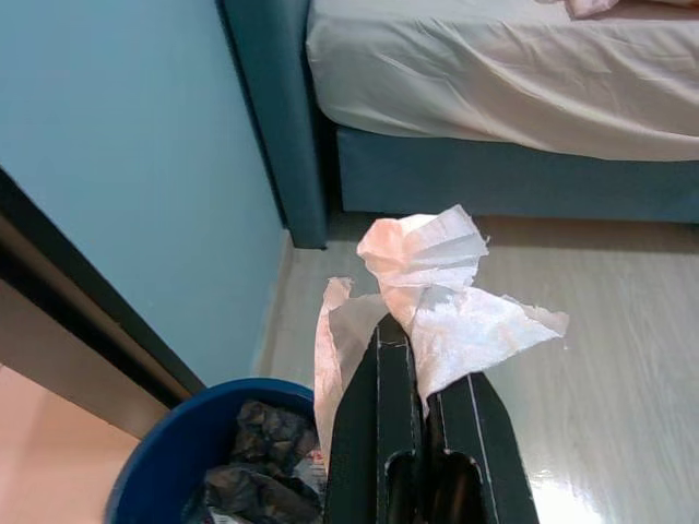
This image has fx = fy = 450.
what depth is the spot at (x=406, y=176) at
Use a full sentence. From the viewpoint of this photo, the spot at (x=406, y=176) is 34.5 inches away.
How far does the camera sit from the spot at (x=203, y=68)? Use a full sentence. The camera's distance to the spot at (x=203, y=68) comes out to 21.9 inches.
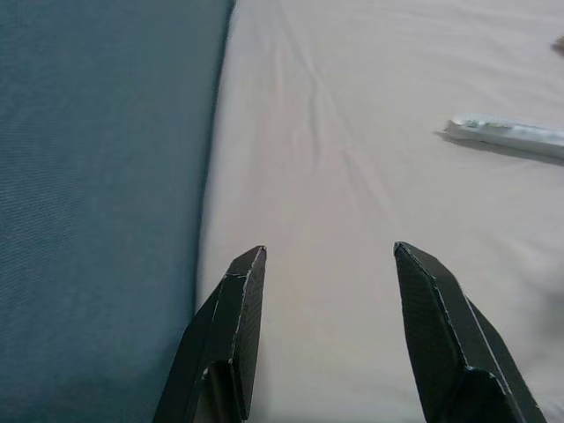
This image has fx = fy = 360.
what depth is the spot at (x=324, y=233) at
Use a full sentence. From the viewpoint of this photo, the spot at (x=324, y=233) is 11.5 inches away.
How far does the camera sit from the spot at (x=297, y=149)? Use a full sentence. The camera's distance to the spot at (x=297, y=149) comes out to 14.6 inches.
